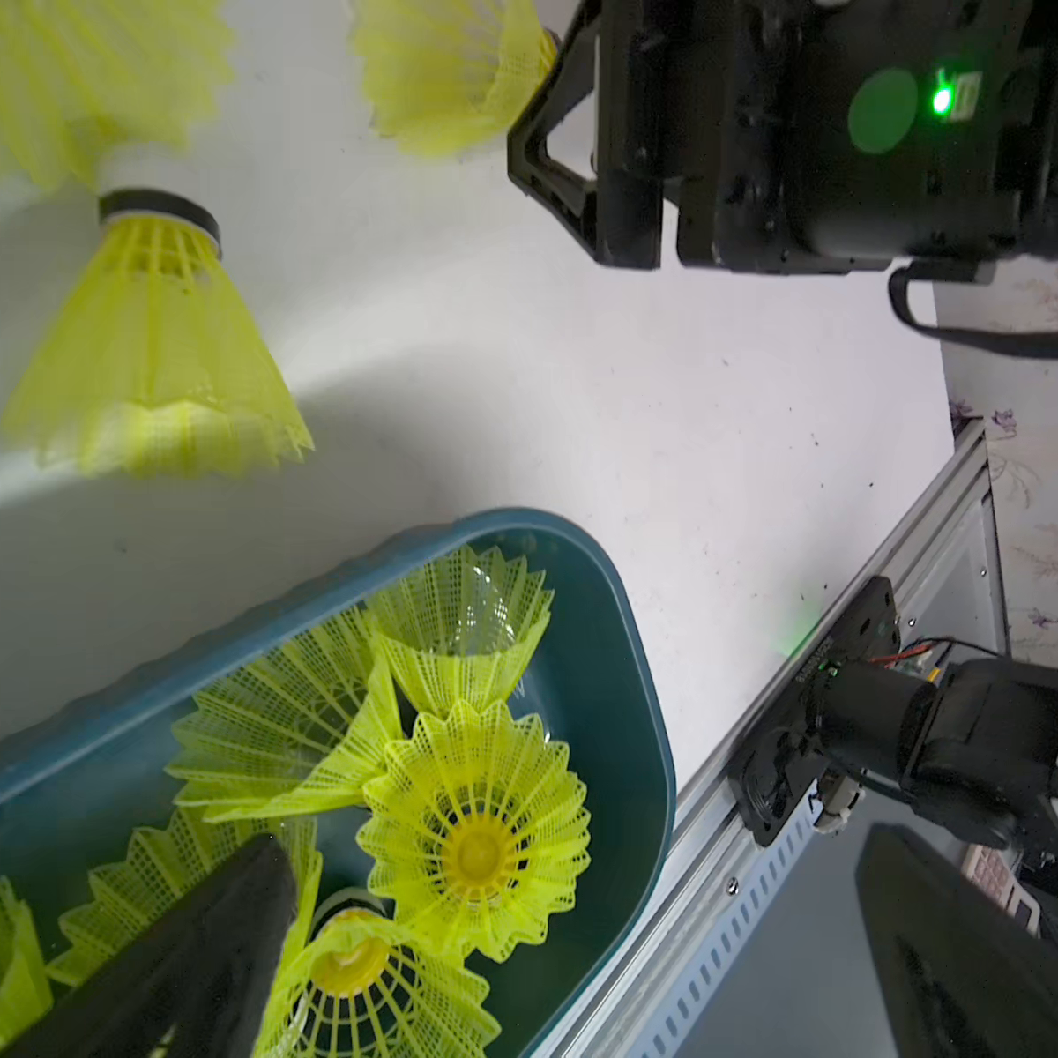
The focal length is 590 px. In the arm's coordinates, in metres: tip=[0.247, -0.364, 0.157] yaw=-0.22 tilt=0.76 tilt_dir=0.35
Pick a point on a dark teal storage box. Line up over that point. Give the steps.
Dark teal storage box: pixel (38, 809)
Going straight down, the gripper lands at: (374, 684)
Gap right in the picture: about -0.077 m
Gap up in the picture: about -0.030 m
Picture right, in the arm's axes = (cos(yaw), sin(yaw)) = (cos(-0.22), sin(-0.22)) = (0.976, -0.218)
Picture up, in the arm's axes = (-sin(yaw), cos(yaw)) = (0.218, 0.976)
Move = gap right * picture right + gap up * picture up = -0.077 * (0.976, -0.218) + (-0.030) * (0.218, 0.976) = (-0.082, -0.012) m
Goal = tip + move = (0.247, -0.364) + (-0.082, -0.012) = (0.165, -0.376) m
Length of the move = sqrt((-0.082)^2 + (-0.012)^2) = 0.083 m
Lined up already (within 0.02 m)? 0.083 >= 0.02, so no
